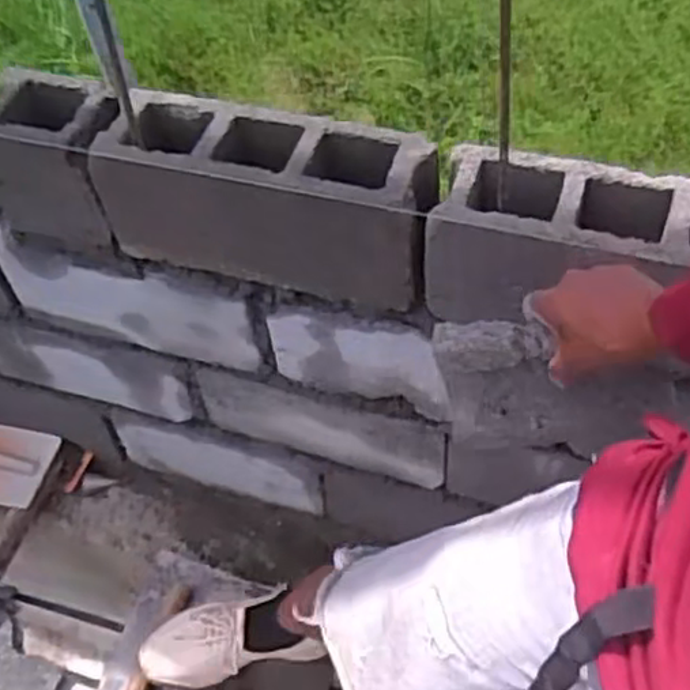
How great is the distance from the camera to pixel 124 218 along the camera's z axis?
115.7 cm

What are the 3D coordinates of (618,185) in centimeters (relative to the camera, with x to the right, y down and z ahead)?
(30.2, -17.6, 95.0)

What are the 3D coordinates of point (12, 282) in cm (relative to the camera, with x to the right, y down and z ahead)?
(-52.7, -10.0, 140.6)

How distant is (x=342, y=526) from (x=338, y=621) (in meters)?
0.932

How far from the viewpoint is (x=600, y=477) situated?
1.881ft

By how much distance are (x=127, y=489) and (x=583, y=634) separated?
1.467m

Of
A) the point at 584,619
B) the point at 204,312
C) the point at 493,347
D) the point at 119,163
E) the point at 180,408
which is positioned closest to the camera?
the point at 584,619

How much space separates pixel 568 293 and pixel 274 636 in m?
0.792

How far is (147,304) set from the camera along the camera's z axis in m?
1.315

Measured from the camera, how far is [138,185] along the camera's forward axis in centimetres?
108.0

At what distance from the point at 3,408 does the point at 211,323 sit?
2.636 ft

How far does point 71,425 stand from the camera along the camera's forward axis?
5.981ft

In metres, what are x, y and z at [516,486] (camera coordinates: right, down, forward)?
(0.280, 0.230, 1.425)

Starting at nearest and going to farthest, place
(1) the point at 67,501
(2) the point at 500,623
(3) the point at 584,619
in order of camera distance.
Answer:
(3) the point at 584,619, (2) the point at 500,623, (1) the point at 67,501

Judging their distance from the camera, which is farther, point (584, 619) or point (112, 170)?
point (112, 170)

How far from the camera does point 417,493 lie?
4.967ft

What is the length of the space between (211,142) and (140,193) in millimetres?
111

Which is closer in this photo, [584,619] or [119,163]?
[584,619]

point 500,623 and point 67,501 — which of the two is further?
point 67,501

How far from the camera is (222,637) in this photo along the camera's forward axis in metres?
1.255

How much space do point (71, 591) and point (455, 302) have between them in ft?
4.497

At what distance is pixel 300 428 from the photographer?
4.821 feet

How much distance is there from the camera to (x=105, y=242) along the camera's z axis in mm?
1225
